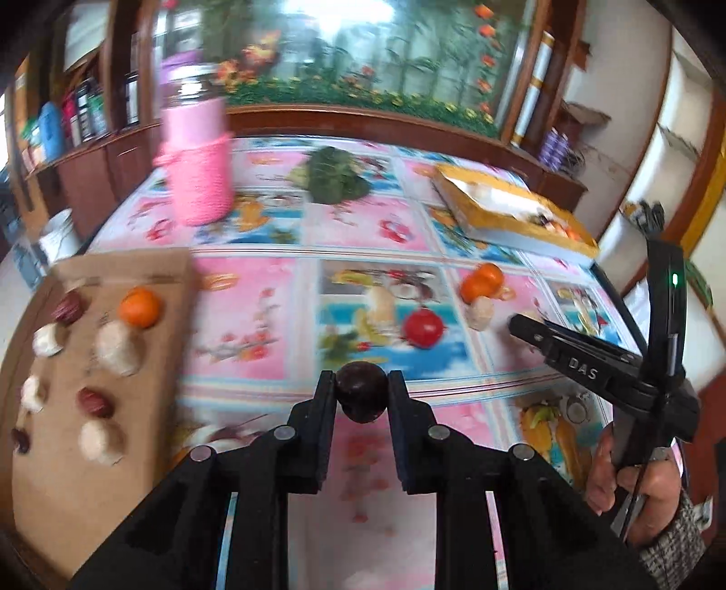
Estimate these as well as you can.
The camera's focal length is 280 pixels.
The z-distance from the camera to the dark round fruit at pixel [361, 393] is 4.5 inches.
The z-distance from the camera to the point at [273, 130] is 39.7 inches.
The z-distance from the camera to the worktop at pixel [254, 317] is 8.4 inches.
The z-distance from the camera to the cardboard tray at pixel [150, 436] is 4.2 inches.
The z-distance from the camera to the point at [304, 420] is 3.4 inches.
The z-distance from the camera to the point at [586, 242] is 15.2 inches.
